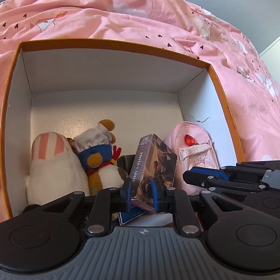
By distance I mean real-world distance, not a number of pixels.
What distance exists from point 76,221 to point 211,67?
0.29 m

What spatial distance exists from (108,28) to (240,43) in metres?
1.04

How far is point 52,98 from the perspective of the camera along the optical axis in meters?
0.23

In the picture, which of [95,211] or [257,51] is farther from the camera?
[257,51]

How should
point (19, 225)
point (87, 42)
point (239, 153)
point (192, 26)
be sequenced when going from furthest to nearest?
point (192, 26) → point (239, 153) → point (87, 42) → point (19, 225)

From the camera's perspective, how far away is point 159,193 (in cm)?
10.8

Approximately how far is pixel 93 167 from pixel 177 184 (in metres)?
0.12

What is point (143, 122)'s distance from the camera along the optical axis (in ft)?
0.93

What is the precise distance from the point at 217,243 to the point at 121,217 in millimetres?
131

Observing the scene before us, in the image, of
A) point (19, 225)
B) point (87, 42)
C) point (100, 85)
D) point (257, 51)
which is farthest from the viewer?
point (257, 51)

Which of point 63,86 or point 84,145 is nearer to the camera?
point 84,145

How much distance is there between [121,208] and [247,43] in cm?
139.5

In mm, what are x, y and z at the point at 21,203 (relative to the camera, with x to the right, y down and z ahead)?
(-109, 57, 109)

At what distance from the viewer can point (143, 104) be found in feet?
0.97

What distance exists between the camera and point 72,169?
155 millimetres

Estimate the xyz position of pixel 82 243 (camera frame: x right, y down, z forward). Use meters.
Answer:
(-0.023, 0.041, 0.051)

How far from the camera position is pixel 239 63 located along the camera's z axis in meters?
0.58

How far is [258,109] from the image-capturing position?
0.32 metres

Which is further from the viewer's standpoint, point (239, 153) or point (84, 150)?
point (239, 153)

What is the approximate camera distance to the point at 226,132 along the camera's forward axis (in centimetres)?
23.8

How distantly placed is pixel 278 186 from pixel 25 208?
0.789 feet

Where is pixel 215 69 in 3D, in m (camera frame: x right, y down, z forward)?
(0.194, -0.184, 0.355)

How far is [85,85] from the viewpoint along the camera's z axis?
0.24m
